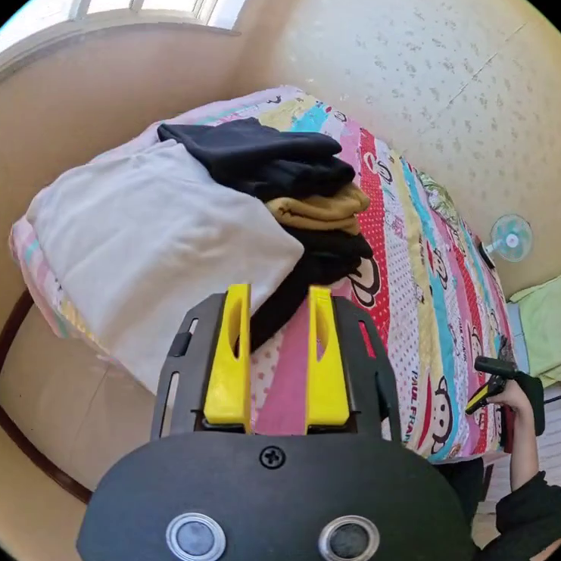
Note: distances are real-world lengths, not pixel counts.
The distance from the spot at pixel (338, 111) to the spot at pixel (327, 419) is 69.1 inches.
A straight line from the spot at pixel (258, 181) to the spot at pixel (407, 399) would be 20.5 inches long.
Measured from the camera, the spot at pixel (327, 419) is 2.3 inches away.
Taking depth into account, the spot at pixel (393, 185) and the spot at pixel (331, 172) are 32.7 inches apart.
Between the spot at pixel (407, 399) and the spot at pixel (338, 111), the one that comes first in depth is the spot at pixel (407, 399).
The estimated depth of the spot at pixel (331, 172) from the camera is 12.0 inches.
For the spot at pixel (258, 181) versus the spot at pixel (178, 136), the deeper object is the spot at pixel (178, 136).
